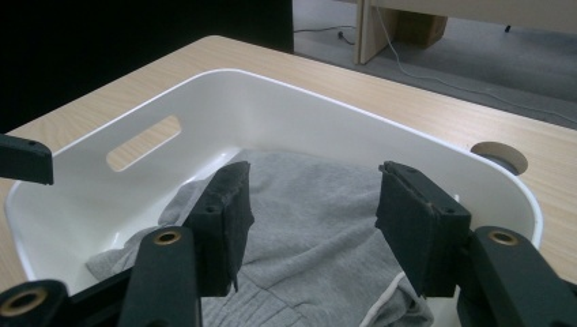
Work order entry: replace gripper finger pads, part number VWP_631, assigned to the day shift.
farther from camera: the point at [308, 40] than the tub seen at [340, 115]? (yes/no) Yes
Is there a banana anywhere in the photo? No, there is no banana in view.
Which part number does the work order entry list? VWP_631
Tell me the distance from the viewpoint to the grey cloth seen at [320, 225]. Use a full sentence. Judging by eye, the grey cloth seen at [320, 225] is 216mm from the camera.
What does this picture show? A robot gripper's black jaws are held over a white plastic bin with grey fabric in it, on a light wood-look table.
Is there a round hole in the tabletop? Yes, there is one.
